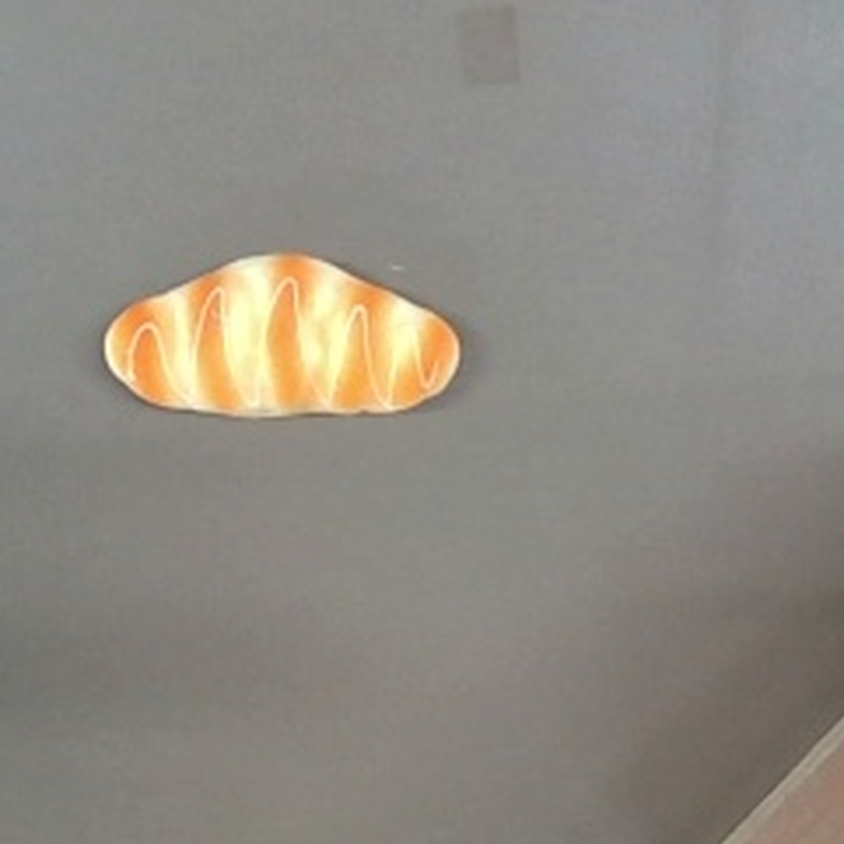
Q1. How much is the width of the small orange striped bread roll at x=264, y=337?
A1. 2.4 in.

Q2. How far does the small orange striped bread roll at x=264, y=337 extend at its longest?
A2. 5.2 in.

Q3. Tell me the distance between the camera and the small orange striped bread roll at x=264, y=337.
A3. 19.7 in.

